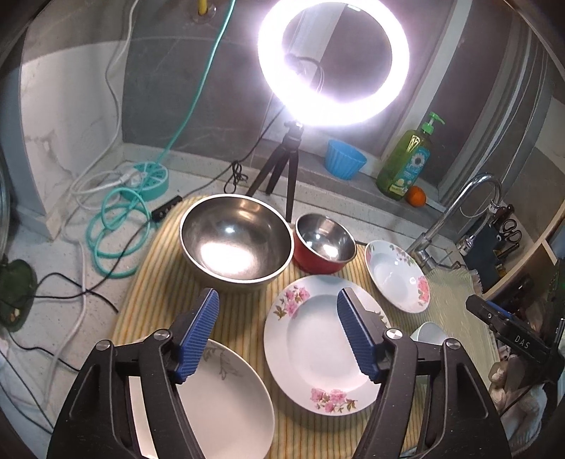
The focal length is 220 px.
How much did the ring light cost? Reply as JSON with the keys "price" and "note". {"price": null, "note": "The photo doesn't show what the ring light cost."}
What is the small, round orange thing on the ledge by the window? It looks like a small orange fruit, such as a mandarin.
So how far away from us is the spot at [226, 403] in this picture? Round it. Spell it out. seven inches
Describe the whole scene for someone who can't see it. Dishes and metal bowls are laid out on a striped cloth on a counter next to a tap, seen from above with black gripper fingers at the bottom of the view. Behind them, a bright ring light stands on a small tripod, and there's a window ledge with a few items on it. Several cables and a coiled turquoise cord lie on the left side of the counter.
